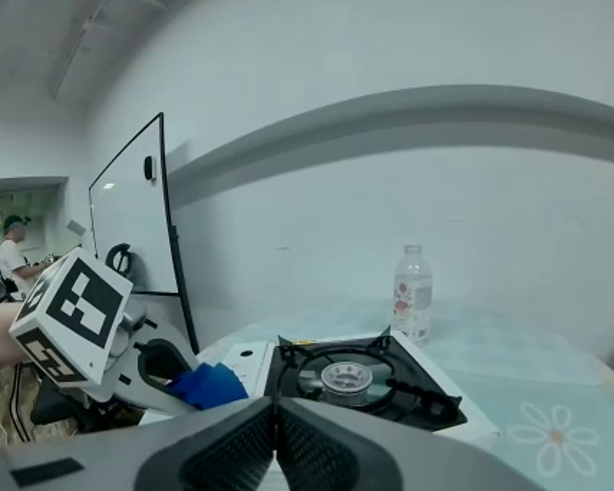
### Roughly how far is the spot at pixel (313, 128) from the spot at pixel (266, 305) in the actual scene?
approximately 84 centimetres

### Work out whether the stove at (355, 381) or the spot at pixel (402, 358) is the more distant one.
the spot at pixel (402, 358)

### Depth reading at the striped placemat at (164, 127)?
not in the image

